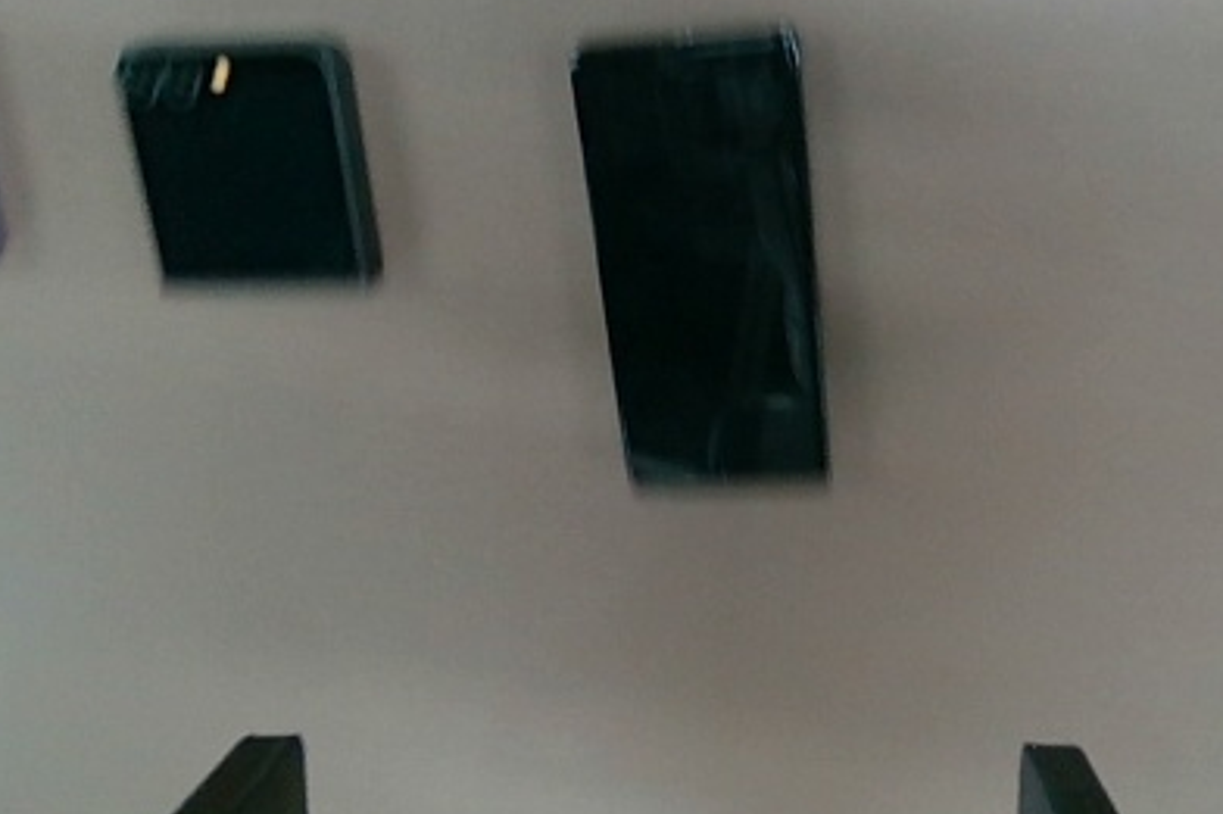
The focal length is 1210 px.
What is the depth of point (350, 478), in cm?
44.7
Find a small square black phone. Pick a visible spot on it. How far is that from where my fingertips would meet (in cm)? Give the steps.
Where the fingertips would meet: at (667, 769), depth ≈ 16.4 cm
Small square black phone: at (244, 129), depth ≈ 38.6 cm
Forward = object depth - fingertip depth = 38.6 - 16.4 = 22.2 cm
Right of the fingertips ≈ -14.9 cm
Down from the fingertips ≈ -12.1 cm
Straight-line distance = sqrt(forward^2 + right^2 + down^2) = sqrt(22.2^2 + (-14.9)^2 + (-12.1)^2) = 29.3 cm
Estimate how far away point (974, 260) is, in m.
0.40
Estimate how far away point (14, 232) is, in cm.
41.9
